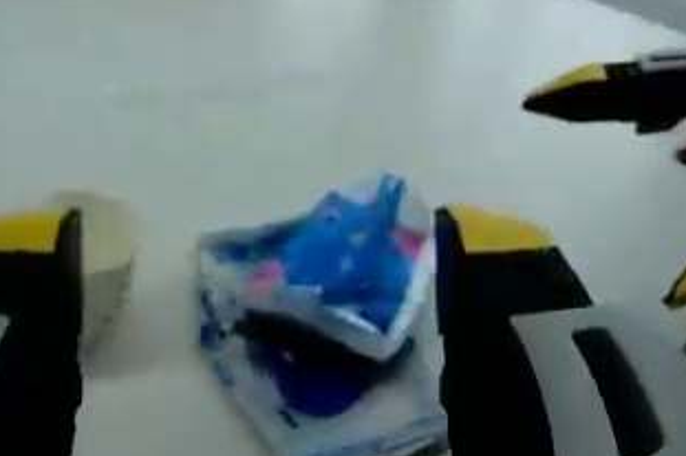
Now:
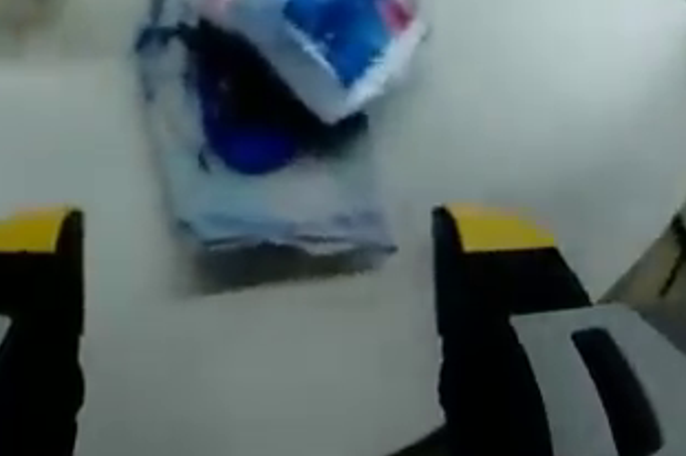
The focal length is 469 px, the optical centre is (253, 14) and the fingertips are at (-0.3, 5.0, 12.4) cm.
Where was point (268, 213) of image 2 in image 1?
[354, 440]
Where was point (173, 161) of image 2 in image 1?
[265, 426]
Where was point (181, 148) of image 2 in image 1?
[268, 413]
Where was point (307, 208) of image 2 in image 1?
[385, 425]
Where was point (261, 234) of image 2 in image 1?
out of view
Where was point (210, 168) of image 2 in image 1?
[297, 422]
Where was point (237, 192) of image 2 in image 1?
[324, 433]
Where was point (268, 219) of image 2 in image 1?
[355, 444]
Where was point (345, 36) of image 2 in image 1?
[375, 283]
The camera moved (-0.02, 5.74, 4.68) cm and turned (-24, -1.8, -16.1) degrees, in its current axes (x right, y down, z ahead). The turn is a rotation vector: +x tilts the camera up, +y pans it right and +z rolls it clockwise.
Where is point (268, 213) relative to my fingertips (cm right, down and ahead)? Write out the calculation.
Same point in image 1: (354, 440)
Lens distortion: too large to triangulate
Estimated depth ≈ 19.8 cm
Right of the camera ≈ 0.7 cm
Down from the camera ≈ 9.0 cm
Offset = (right, down, depth) - fingertips = (0.7, 9.0, 19.8) - (-0.3, 5.0, 12.4) = (1.0, 4.0, 7.4) cm
Between the fingers? no
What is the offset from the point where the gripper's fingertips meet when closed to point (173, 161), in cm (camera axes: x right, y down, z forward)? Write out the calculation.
Same point in image 1: (265, 426)
Lens distortion: too large to triangulate
Estimated depth ≈ 20.2 cm
Right of the camera ≈ -3.6 cm
Down from the camera ≈ 6.6 cm
Offset = (right, down, depth) - fingertips = (-3.6, 6.6, 20.2) - (-0.3, 5.0, 12.4) = (-3.3, 1.6, 7.8) cm
Between the fingers? no
